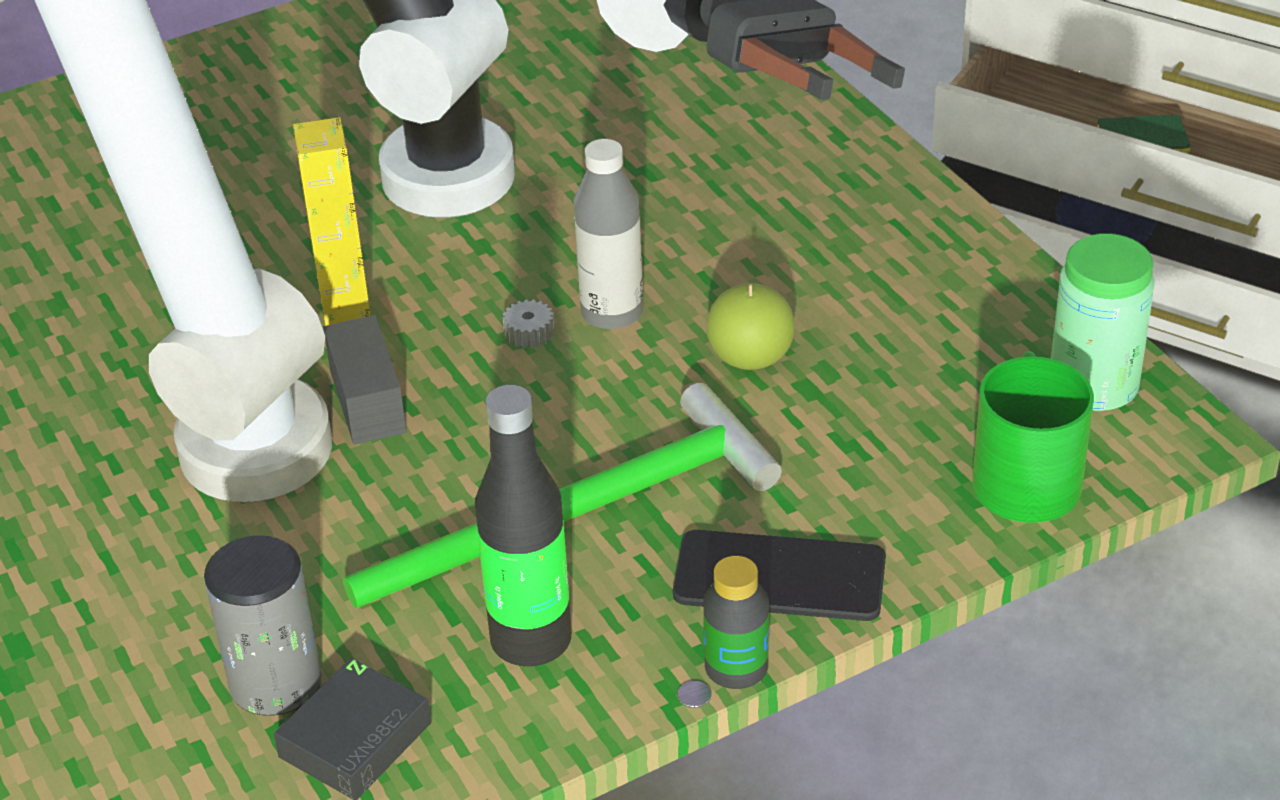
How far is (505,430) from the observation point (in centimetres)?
153.3

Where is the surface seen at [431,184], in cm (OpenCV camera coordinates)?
(-18.4, -19.1, 204.7)

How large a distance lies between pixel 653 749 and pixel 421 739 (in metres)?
0.163

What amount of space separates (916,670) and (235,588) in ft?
3.710

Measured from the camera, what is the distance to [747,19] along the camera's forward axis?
186.0 cm

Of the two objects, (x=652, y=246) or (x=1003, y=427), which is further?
(x=652, y=246)

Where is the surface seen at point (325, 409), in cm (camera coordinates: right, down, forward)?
(-24.9, 0.8, 183.2)

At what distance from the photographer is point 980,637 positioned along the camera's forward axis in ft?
8.387

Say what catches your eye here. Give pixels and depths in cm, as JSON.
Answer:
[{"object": "box", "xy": [353, 728], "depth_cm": 159.2}]

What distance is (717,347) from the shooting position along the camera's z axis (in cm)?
187.5

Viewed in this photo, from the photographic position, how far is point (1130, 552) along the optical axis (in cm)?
264.6

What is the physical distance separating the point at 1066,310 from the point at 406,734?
0.610 meters

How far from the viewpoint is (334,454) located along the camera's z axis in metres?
1.840

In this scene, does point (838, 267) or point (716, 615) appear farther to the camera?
point (838, 267)

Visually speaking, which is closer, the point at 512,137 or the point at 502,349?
the point at 502,349

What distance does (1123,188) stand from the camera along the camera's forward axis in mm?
2697

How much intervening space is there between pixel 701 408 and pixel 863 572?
0.674 feet

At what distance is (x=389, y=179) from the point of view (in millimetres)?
2065
